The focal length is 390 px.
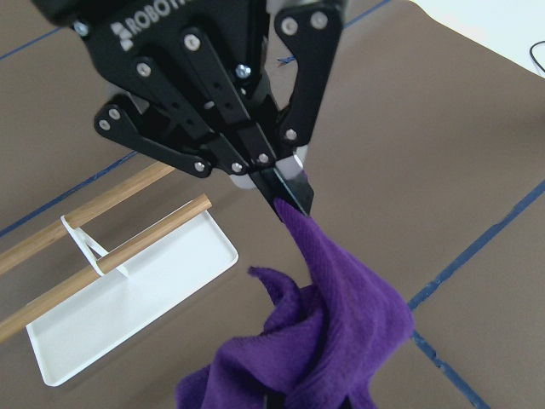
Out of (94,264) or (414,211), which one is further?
(414,211)

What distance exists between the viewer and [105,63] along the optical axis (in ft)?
0.474

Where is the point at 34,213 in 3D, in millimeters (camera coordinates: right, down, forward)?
(-331, 14, 544)

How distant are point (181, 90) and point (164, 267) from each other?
35.7cm

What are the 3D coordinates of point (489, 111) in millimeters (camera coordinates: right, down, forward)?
(295, -126, 538)

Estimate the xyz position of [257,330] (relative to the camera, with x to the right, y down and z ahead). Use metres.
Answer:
(-0.017, 0.135, 0.420)

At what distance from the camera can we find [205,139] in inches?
6.55

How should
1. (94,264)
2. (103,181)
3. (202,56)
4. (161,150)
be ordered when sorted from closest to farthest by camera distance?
1. (202,56)
2. (161,150)
3. (94,264)
4. (103,181)

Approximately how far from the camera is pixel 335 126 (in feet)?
1.828

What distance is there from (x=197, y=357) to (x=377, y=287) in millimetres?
305

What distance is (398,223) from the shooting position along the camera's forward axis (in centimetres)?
46.6

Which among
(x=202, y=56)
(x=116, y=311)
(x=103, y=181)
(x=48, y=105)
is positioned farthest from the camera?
(x=48, y=105)

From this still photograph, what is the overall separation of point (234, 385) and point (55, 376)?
0.366 m

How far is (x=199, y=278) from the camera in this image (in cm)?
46.0

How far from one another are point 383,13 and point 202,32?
2.131 feet

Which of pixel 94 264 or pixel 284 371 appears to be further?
pixel 94 264

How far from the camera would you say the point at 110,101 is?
0.519 feet

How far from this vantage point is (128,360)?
0.419m

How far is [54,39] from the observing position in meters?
0.761

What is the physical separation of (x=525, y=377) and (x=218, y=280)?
32.1 cm

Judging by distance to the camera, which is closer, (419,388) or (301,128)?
(301,128)

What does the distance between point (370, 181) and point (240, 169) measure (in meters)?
0.354

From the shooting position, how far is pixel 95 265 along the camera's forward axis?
1.184 feet
